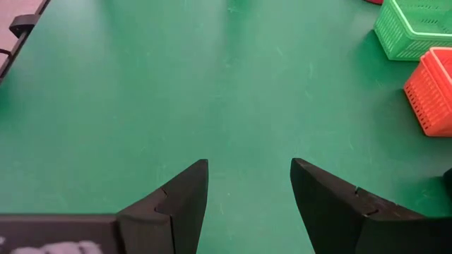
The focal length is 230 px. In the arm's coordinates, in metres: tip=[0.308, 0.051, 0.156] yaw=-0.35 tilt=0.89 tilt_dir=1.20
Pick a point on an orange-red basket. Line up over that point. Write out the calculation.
Orange-red basket: at (427, 88)
Spot straight below the gripper: (233, 219)
Offset right in the picture: about 0.262 m
Offset up in the picture: about 0.160 m
Picture right, in the arm's axes = (cos(yaw), sin(yaw)) = (cos(-0.35), sin(-0.35)) = (0.939, -0.343)
Picture up, in the arm's axes = (-sin(yaw), cos(yaw)) = (0.343, 0.939)
Move = offset right * picture right + offset up * picture up = 0.262 * (0.939, -0.343) + 0.160 * (0.343, 0.939) = (0.301, 0.060) m
New position = tip + move = (0.308, 0.051) + (0.301, 0.060) = (0.609, 0.111) m
Length of the move = sqrt(0.301^2 + 0.060^2) = 0.307 m
Lined up before moving (within 0.02 m)? 0.307 >= 0.02, so no
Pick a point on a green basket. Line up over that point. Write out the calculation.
Green basket: at (402, 32)
Spot straight below the gripper: (233, 219)
Offset right in the picture: about 0.260 m
Offset up in the picture: about 0.260 m
Picture right, in the arm's axes = (cos(yaw), sin(yaw)) = (cos(-0.35), sin(-0.35)) = (0.939, -0.343)
Picture up, in the arm's axes = (-sin(yaw), cos(yaw)) = (0.343, 0.939)
Move = offset right * picture right + offset up * picture up = 0.260 * (0.939, -0.343) + 0.260 * (0.343, 0.939) = (0.333, 0.155) m
New position = tip + move = (0.308, 0.051) + (0.333, 0.155) = (0.641, 0.206) m
Length of the move = sqrt(0.333^2 + 0.155^2) = 0.367 m
Lined up before moving (within 0.02 m)? 0.367 >= 0.02, so no
